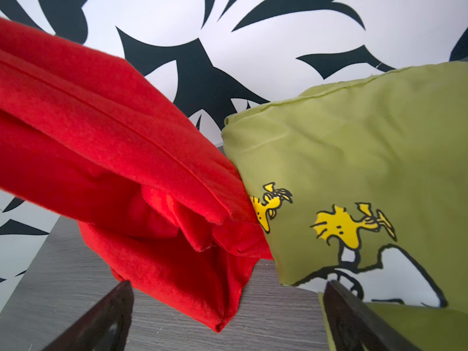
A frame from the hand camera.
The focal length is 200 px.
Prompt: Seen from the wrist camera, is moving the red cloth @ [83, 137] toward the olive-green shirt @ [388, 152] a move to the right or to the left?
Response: right

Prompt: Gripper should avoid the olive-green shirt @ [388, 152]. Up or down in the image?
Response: down

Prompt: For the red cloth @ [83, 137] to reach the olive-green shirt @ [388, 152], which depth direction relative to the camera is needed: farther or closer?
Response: farther

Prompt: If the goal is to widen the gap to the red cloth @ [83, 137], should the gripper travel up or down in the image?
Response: down

